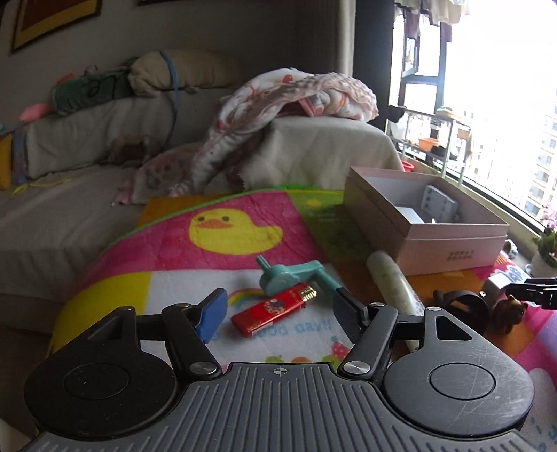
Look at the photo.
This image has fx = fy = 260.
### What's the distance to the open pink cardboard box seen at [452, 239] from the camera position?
The camera is 25.0 cm from the open pink cardboard box seen at [452, 239].

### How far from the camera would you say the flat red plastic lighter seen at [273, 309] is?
Around 20.6 cm.

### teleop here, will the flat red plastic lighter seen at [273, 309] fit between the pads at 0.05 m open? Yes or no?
yes

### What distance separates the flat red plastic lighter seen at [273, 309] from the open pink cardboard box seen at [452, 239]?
Approximately 21.5 cm.

